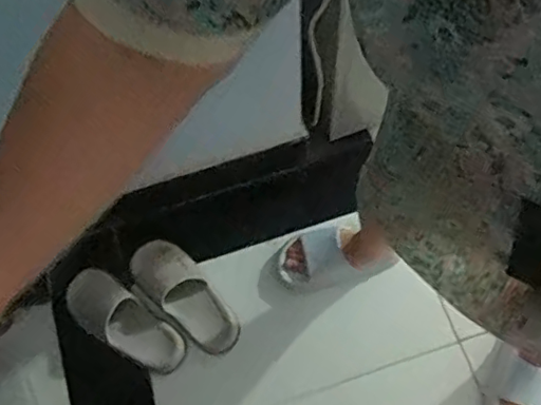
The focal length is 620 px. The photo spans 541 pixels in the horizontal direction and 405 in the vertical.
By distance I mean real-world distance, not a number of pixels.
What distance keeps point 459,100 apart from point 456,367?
3.197 feet

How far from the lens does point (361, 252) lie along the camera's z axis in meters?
1.19

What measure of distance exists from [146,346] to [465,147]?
956 mm

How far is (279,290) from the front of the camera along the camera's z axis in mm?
1298

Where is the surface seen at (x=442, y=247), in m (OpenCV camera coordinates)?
(0.244, 0.064, 0.884)

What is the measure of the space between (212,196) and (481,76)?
0.99 metres

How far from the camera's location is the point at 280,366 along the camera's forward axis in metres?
1.26

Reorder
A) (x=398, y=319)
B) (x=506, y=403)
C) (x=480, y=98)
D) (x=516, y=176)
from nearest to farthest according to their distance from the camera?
(x=480, y=98)
(x=516, y=176)
(x=506, y=403)
(x=398, y=319)

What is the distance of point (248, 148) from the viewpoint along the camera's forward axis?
1.24 meters

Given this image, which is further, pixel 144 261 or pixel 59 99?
pixel 144 261

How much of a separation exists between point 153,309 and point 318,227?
1.232 ft

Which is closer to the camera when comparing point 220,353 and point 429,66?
point 429,66

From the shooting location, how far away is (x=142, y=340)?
1.24m

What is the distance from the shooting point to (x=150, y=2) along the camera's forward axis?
1.051 ft

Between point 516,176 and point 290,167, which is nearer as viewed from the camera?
point 516,176

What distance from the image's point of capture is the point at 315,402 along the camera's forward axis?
1.25 m

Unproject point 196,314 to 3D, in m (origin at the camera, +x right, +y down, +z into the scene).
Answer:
(-0.151, 0.229, 1.263)

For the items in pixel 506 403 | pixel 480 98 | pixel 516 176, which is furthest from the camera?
pixel 506 403

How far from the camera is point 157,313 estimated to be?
1.25 metres

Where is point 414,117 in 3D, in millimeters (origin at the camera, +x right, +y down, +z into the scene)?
(97, -57, 419)

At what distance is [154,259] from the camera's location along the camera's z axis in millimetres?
1285

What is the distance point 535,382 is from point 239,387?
56.3cm

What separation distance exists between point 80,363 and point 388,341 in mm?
615
